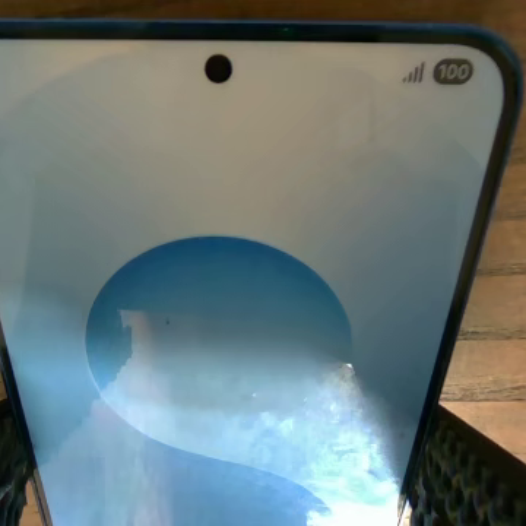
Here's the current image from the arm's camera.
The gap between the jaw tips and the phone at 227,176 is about 55 millimetres.
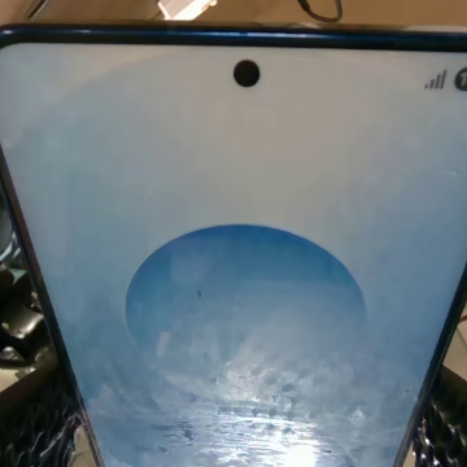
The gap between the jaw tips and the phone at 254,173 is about 52 millimetres.
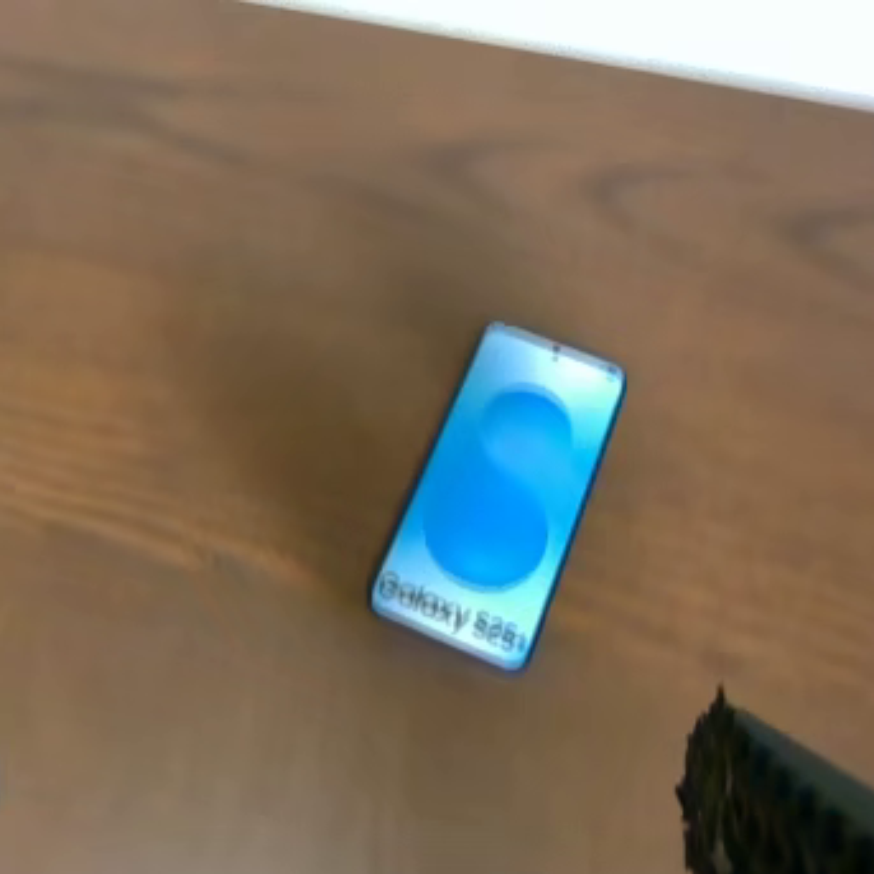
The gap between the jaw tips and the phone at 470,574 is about 276 millimetres.
